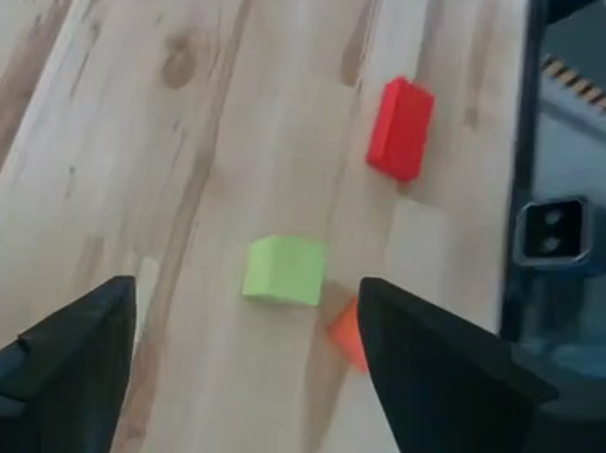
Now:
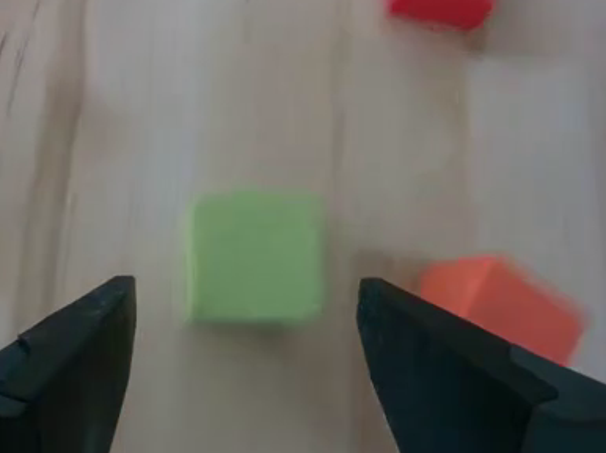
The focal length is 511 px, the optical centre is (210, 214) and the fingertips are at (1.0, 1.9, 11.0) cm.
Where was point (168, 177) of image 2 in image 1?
[248, 218]
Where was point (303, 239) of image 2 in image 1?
[314, 267]
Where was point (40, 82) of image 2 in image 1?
[193, 149]
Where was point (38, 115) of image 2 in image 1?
[189, 167]
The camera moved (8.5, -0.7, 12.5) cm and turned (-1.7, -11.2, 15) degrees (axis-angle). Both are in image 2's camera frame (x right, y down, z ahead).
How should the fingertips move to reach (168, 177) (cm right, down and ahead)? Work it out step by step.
Match in image 1: (248, 218)
Lens distortion: small
With the camera's turn undone = (248, 218) rotated by (1.7, 11.2, -15) degrees = (348, 179)
Shift in x = 348 − 168 = 180 px
Pixels from centre = 348 − 210 = 138 px
Depth = (focal length × move right − pixels from centre × move ahead) ÷ shift = (511 × 8.5 − 138 × 12.5) ÷ 180 = (4343.5 − 1725) ÷ 180 = 2618.5 ÷ 180 = 14.5 cm
Right of the camera = (x − centre x) × depth ÷ focal length = (168 − 210) × 14.5 ÷ 511 = -1.2 cm
Down from the camera = (y − centre y) × depth ÷ focal length = (177 − 214) × 14.5 ÷ 511 = -1.0 cm
Offset = (right, down, depth) − fingertips = (-1.2, -1.0, 14.5) − (1.0, 1.9, 11.0) = (-2.2, -2.9, 3.5) cm
Between the fingers? no
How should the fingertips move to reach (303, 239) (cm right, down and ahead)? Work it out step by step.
Match in image 1: (314, 267)
Lens distortion: small
With the camera's turn undone = (314, 267) rotated by (1.7, 11.2, -15) degrees = (431, 211)
Shift in x = 431 − 303 = 128 px
Pixels from centre = 431 − 210 = 221 px
Depth = (focal length × move right − pixels from centre × move ahead) ÷ shift = (511 × 8.5 − 221 × 12.5) ÷ 128 = (4343.5 − 2762.5) ÷ 128 = 1581 ÷ 128 = 12.4 cm
Right of the camera = (x − centre x) × depth ÷ focal length = (303 − 210) × 12.4 ÷ 511 = 2.3 cm
Down from the camera = (y − centre y) × depth ÷ focal length = (239 − 214) × 12.4 ÷ 511 = 0.6 cm
Offset = (right, down, depth) − fingertips = (2.3, 0.6, 12.4) − (1.0, 1.9, 11.0) = (1.3, -1.3, 1.4) cm
Between the fingers? no
